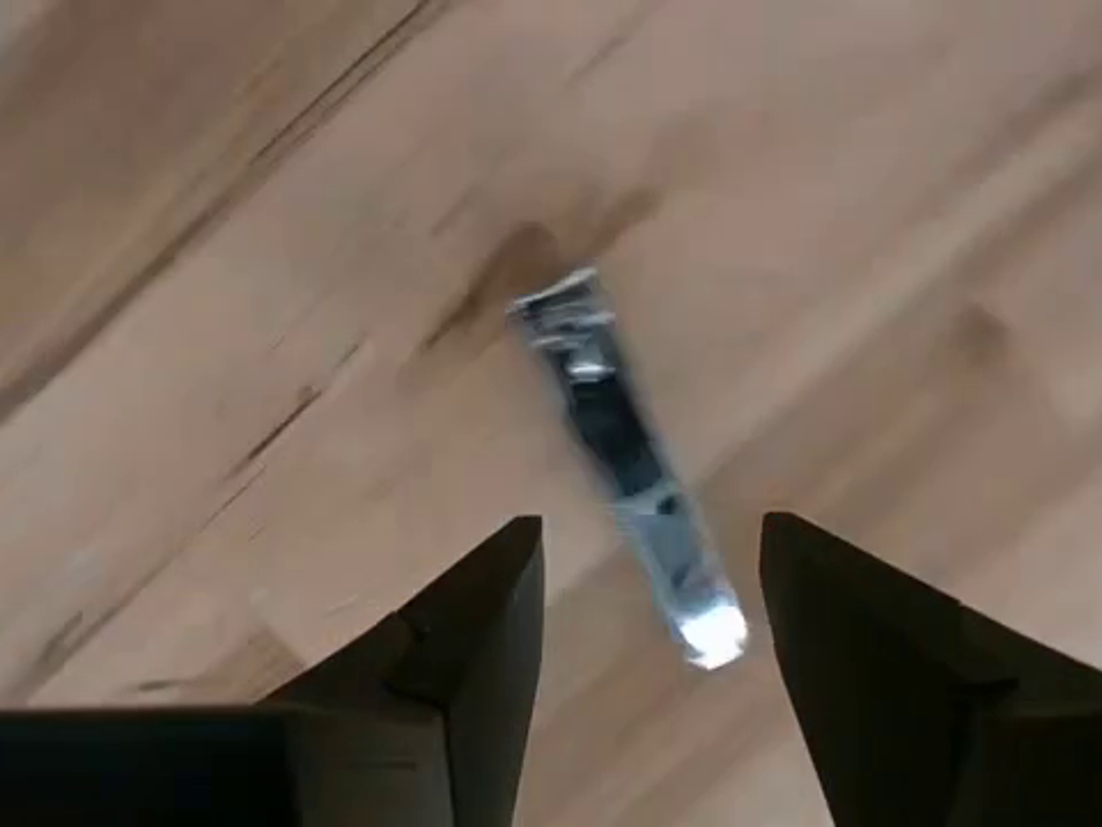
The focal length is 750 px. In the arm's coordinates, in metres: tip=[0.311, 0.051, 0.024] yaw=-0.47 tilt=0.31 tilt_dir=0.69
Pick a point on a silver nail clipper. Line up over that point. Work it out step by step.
Silver nail clipper: at (565, 318)
Spot straight below the gripper: (630, 499)
Error right in the image: about -0.013 m
Error up in the image: about 0.034 m
Image right, in the arm's axes = (cos(yaw), sin(yaw)) = (cos(-0.47), sin(-0.47)) = (0.892, -0.453)
Image up, in the arm's axes = (-sin(yaw), cos(yaw)) = (0.453, 0.892)
Move = error right * image right + error up * image up = -0.013 * (0.892, -0.453) + 0.034 * (0.453, 0.892) = (0.004, 0.036) m
New position = tip + move = (0.311, 0.051) + (0.004, 0.036) = (0.315, 0.087) m
Length of the move = sqrt(0.004^2 + 0.036^2) = 0.036 m
Already lined up (within 0.02 m)? 0.036 >= 0.02, so no
